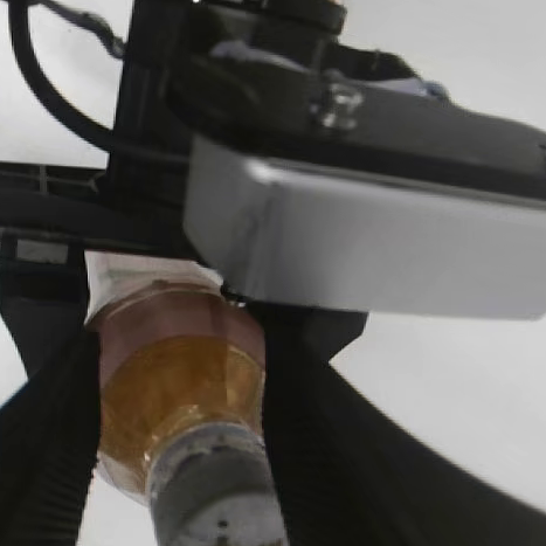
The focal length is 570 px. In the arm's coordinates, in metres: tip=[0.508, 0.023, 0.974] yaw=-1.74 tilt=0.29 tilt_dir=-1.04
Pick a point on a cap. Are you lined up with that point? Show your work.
Cap: pixel (219, 515)
Where the gripper would land: (160, 326)
Offset right in the image ≈ 0.001 m
Offset up in the image ≈ -0.018 m
Image right, in the arm's axes = (cos(yaw), sin(yaw)) = (cos(-1.74), sin(-1.74)) = (-0.168, -0.986)
Image up, in the arm's axes = (-sin(yaw), cos(yaw)) = (0.986, -0.168)
Move = offset right * image right + offset up * image up = 0.001 * (-0.168, -0.986) + (-0.018) * (0.986, -0.168) = (-0.018, 0.002) m
New position = tip + move = (0.508, 0.023) + (-0.018, 0.002) = (0.490, 0.025) m
Length of the move = sqrt((-0.018)^2 + 0.002^2) = 0.018 m
Lined up (within 0.02 m)? 0.018 < 0.02, so yes
